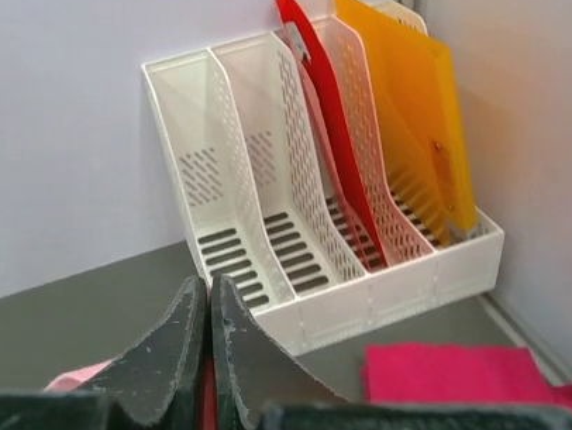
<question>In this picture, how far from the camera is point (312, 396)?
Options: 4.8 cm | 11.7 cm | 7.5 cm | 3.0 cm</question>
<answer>7.5 cm</answer>
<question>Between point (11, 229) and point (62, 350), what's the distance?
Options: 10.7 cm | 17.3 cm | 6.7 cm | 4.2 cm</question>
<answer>17.3 cm</answer>
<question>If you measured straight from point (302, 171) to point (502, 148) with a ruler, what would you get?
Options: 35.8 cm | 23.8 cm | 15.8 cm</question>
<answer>23.8 cm</answer>
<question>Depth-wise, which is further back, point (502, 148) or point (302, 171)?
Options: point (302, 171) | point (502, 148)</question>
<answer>point (302, 171)</answer>
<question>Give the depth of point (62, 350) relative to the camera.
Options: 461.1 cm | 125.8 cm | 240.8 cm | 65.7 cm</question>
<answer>65.7 cm</answer>
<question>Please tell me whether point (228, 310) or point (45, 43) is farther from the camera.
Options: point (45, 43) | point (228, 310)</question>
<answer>point (45, 43)</answer>
